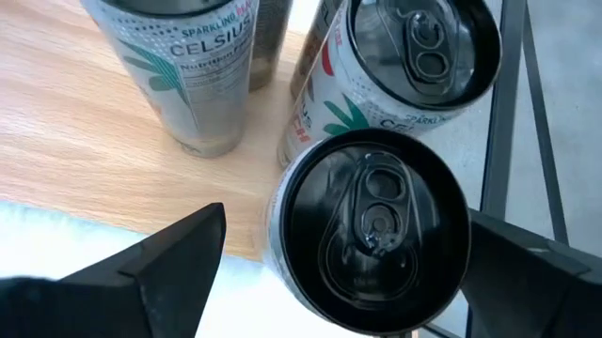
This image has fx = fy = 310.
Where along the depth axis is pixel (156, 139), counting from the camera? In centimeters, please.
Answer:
Around 22.8 cm.
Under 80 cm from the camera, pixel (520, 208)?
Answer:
No.
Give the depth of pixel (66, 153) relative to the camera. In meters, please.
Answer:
Around 0.215 m.
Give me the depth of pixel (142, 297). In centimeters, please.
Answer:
Around 6.1 cm.
